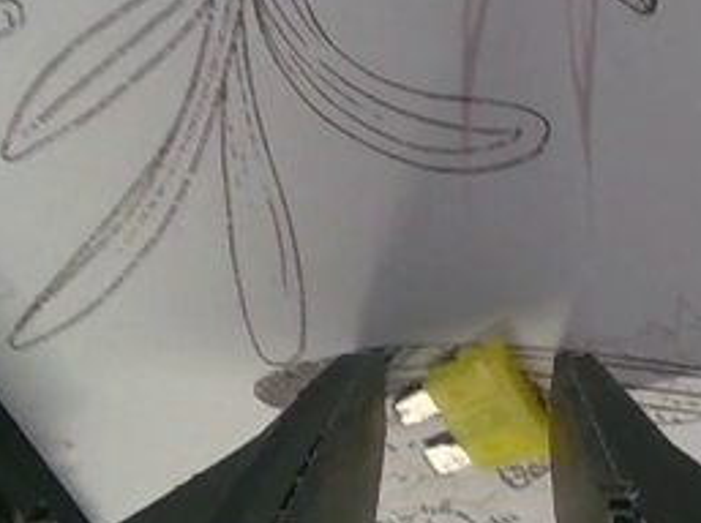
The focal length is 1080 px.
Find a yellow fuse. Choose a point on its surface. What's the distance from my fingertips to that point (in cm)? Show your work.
Where the fingertips would meet: pixel (439, 383), depth ≈ 14.9 cm
Yellow fuse: pixel (481, 390), depth ≈ 15.1 cm
Forward = object depth − fingertip depth = 15.1 − 14.9 = 0.2 cm
Right of the fingertips ≈ 0.6 cm
Down from the fingertips ≈ 0.1 cm
Distance = √(forward² + right² + down²) = √(0.2² + 0.6² + 0.1²) = 0.6 cm
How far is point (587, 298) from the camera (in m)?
0.146
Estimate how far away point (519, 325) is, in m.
0.149
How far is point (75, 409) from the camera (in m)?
0.158
